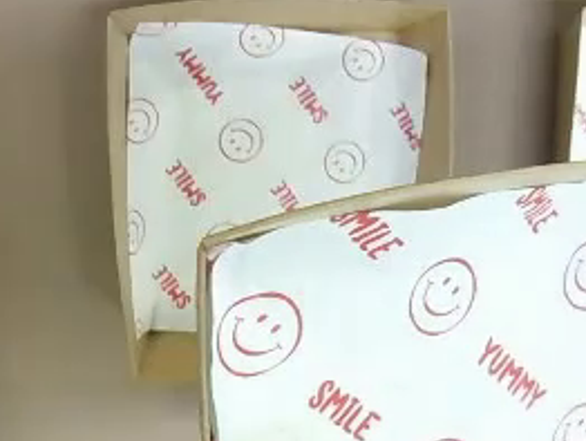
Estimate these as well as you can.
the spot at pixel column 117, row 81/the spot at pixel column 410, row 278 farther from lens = the spot at pixel column 117, row 81
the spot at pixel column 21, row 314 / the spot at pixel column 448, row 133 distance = 8 inches
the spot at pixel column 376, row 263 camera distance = 6 inches
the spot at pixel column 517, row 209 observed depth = 7 inches
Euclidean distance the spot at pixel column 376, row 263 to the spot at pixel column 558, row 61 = 9 inches
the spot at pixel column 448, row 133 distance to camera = 13 inches
